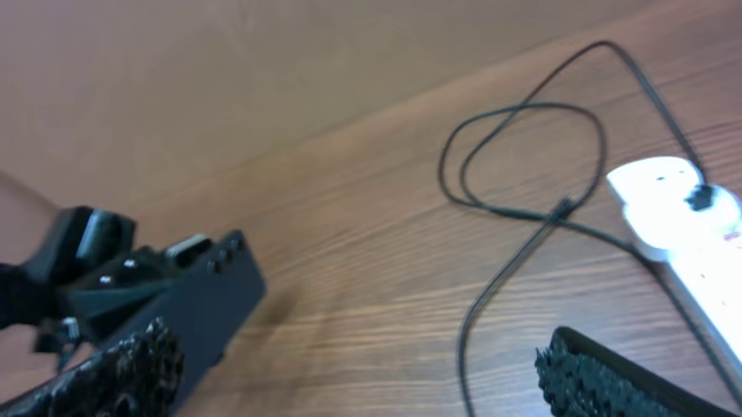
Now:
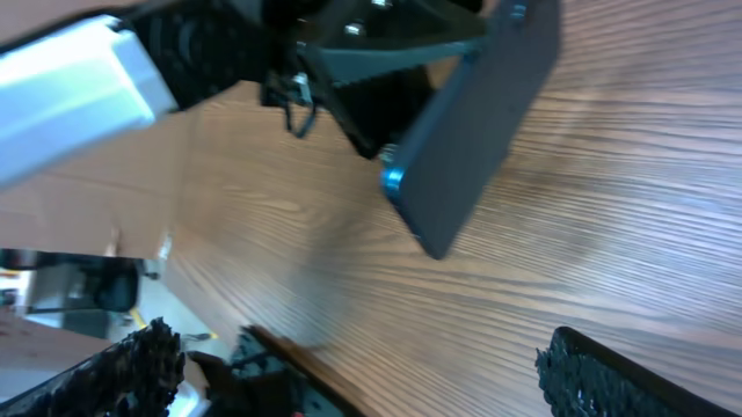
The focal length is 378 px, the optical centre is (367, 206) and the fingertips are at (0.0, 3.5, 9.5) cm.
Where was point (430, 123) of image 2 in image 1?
[133, 322]
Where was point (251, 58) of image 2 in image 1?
[26, 307]
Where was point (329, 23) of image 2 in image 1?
[91, 276]
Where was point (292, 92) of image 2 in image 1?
[61, 332]
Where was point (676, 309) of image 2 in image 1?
out of view
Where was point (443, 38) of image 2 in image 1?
[157, 279]
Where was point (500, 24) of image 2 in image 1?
[195, 272]
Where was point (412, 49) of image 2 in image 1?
[137, 287]
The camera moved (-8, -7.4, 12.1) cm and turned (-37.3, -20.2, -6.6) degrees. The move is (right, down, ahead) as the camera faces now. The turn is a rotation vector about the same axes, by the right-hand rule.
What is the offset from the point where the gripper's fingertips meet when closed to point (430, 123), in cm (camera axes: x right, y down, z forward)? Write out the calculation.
In image 1: (133, 322)
Lens distortion: small
Without the rotation = (133, 322) rotated by (37.3, 20.2, 6.6) degrees = (291, 48)
Disparity in x = 291 − 430 = -139 px
Pixels from centre = 291 − 367 = -76 px
Depth = (focal length × move right − pixels from centre × move ahead) ÷ disparity = (378 × (-8) − (-76) × 12.1) ÷ (-139) = (-3024 − (-919.6)) ÷ (-139) = -2104.4 ÷ (-139) = 15.1 cm
Right of the camera = (x − centre x) × depth ÷ focal length = (430 − 367) × 15.1 ÷ 378 = 2.5 cm
Down from the camera = (y − centre y) × depth ÷ focal length = (123 − 206) × 15.1 ÷ 378 = -3.3 cm
From the fingertips = (right, down, depth) − fingertips = (2.5, -3.3, 15.1) − (0.0, 3.5, 9.5) = (2.5, -6.8, 5.6) cm
Would closing now pinch that exact spot? no
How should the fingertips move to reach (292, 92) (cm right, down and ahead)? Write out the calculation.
In image 1: (61, 332)
Lens distortion: too large to triangulate
Depth ≈ 26.1 cm
Right of the camera = (x − centre x) × depth ÷ focal length = (292 − 367) × 26.1 ÷ 378 = -5.2 cm
Down from the camera = (y − centre y) × depth ÷ focal length = (92 − 206) × 26.1 ÷ 378 = -7.9 cm
From the fingertips = (right, down, depth) − fingertips = (-5.2, -7.9, 26.1) − (0.0, 3.5, 9.5) = (-5.2, -11.4, 16.6) cm
Would closing now pinch that exact spot? no
